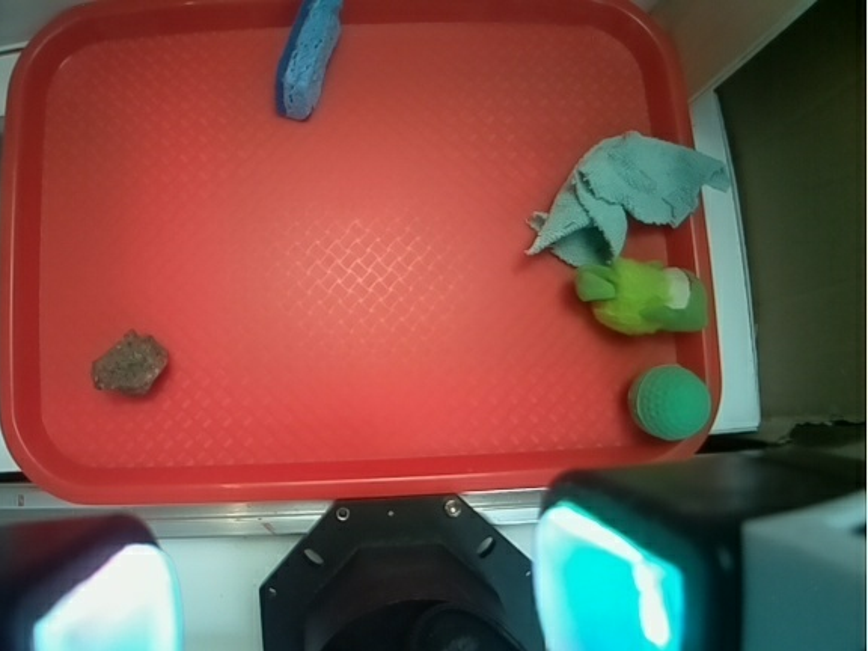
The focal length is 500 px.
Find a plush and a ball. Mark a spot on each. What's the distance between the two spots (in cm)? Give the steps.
Plush: at (641, 296), depth ≈ 25.7 cm
Ball: at (669, 401), depth ≈ 25.4 cm
Difference in the image plane ≈ 5.7 cm
Depth difference = 25.7 − 25.4 = 0.3 cm
Distance = √(difference in the image plane² + depth difference²) = √(5.7² + 0.3²) = 5.7 cm
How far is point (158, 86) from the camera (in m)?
0.288
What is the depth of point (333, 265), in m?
0.286
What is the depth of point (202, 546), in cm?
27.7
